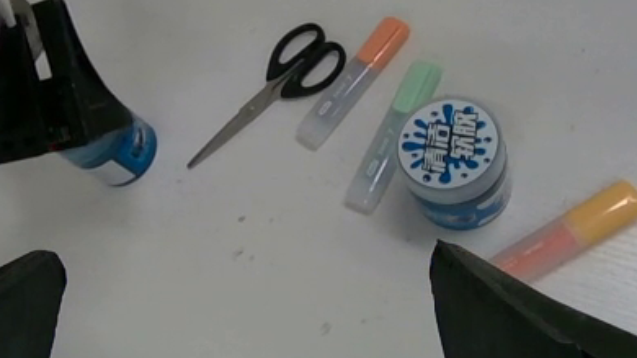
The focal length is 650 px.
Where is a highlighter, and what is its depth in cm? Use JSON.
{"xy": [574, 231], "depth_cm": 38.7}
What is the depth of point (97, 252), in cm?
53.5
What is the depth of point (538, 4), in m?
0.47
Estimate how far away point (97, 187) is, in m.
0.56
